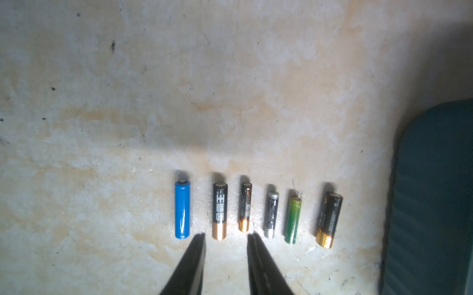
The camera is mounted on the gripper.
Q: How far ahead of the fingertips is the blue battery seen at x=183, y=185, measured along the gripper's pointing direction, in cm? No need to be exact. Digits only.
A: 5
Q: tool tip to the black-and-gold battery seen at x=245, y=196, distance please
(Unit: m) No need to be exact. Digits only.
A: 0.06
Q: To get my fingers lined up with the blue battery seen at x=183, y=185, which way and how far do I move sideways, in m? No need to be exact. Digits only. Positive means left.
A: 0.04
